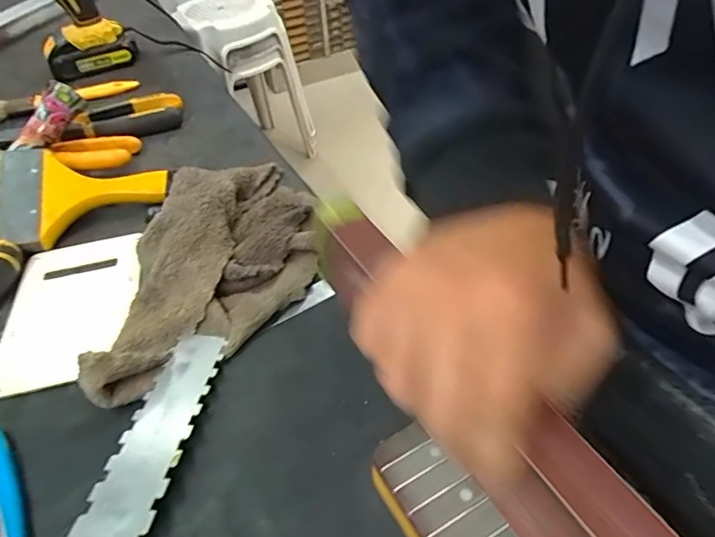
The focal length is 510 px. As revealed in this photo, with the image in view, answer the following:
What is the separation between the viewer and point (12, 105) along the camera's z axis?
2.021 feet

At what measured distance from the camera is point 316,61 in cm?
219.6

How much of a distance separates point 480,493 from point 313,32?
222.2 centimetres

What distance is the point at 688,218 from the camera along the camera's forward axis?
0.574 feet

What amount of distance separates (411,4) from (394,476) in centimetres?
22.6

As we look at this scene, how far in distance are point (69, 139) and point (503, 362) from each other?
51.3 centimetres

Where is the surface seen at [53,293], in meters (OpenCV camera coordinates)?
(-0.232, 0.019, 0.391)

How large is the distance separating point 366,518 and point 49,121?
46.1cm

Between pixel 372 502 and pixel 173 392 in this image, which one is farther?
pixel 173 392

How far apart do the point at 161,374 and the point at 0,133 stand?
418 mm

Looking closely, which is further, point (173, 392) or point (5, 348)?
point (5, 348)

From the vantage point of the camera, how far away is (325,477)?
0.276 meters

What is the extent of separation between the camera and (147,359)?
313 millimetres

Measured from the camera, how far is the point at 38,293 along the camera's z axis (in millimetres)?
387

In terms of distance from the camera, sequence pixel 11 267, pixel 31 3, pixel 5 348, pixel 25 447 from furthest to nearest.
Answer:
pixel 31 3 → pixel 11 267 → pixel 5 348 → pixel 25 447

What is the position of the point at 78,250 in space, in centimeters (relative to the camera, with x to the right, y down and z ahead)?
(-23.2, -1.5, 42.5)

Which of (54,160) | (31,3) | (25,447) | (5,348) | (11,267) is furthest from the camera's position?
(31,3)

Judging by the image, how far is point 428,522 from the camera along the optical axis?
23.1cm

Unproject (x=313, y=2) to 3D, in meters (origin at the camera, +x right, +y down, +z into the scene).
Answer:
(-0.177, -1.080, 2.092)

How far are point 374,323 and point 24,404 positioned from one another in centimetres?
24.8

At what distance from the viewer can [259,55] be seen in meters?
1.548

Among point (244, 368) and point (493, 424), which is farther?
point (244, 368)

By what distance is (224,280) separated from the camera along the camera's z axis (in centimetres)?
35.8
